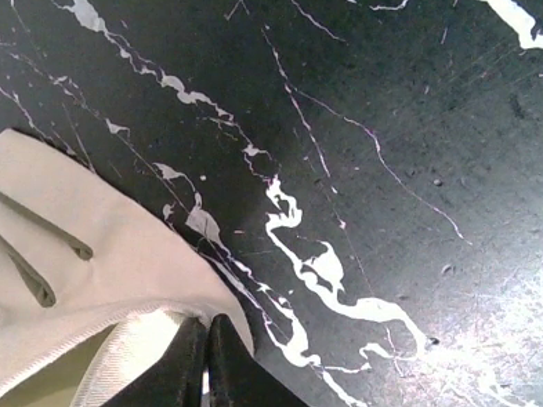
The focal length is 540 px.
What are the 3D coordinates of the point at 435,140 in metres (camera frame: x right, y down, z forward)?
(0.059, -0.022, 0.204)

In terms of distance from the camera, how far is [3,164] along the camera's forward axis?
0.276m

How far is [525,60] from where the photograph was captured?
0.186 meters

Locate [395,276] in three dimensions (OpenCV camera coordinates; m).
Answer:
(0.051, 0.031, 0.228)

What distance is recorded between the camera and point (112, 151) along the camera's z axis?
26.2 cm

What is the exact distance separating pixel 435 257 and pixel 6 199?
0.697 ft

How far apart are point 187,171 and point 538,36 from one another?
0.144 m

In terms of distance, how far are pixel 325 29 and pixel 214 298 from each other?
0.412 feet

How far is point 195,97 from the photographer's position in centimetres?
23.5

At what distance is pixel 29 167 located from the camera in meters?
0.273

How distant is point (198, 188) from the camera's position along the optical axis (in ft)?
0.822

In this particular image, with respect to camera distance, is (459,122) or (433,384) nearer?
(459,122)

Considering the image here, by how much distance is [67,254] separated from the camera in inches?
10.49

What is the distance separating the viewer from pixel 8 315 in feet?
0.807

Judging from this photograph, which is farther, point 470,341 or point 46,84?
point 46,84

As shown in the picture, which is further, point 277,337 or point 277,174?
point 277,337

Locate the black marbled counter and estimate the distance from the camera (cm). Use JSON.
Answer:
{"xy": [467, 197], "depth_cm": 20.6}
